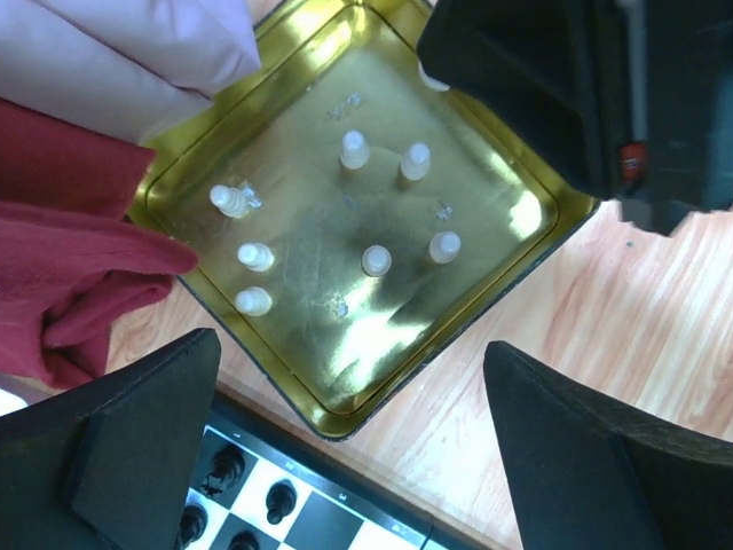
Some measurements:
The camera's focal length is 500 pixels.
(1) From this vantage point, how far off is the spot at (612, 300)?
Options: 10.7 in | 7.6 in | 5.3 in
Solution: 10.7 in
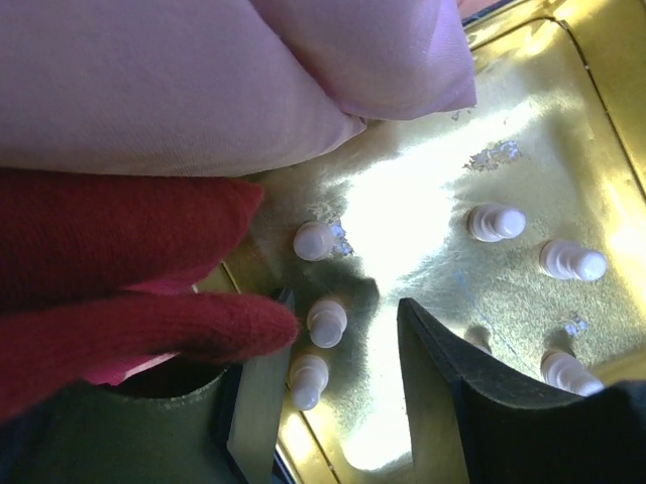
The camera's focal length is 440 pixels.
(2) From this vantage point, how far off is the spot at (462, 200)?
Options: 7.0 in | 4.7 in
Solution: 7.0 in
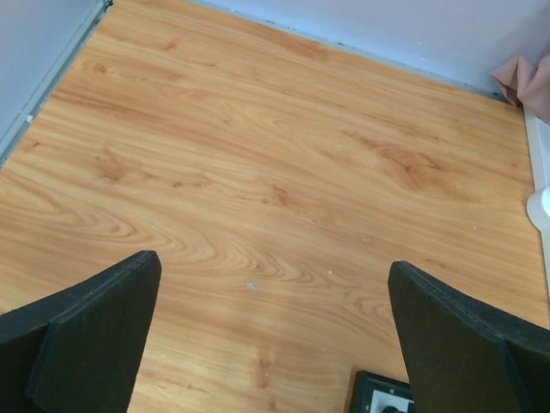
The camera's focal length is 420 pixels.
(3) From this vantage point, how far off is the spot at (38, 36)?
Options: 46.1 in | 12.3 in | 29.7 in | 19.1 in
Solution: 19.1 in
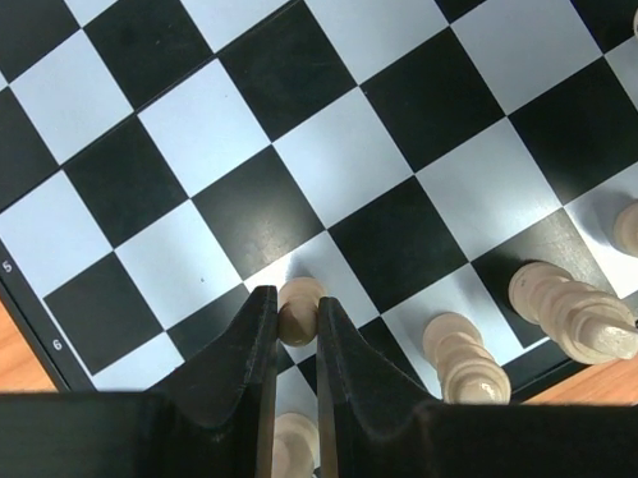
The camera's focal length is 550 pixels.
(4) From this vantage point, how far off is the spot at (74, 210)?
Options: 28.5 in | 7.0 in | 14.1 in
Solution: 7.0 in
